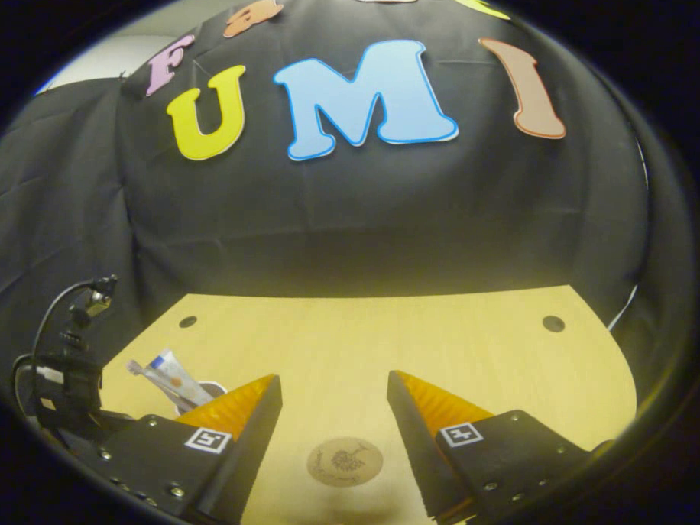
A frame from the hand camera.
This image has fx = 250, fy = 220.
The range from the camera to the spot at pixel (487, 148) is 0.355 m.
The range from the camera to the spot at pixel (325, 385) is 0.321 m.
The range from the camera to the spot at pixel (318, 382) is 0.327 m.
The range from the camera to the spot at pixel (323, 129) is 0.446 m.
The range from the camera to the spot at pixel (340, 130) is 0.435 m.
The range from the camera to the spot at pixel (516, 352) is 0.316 m.
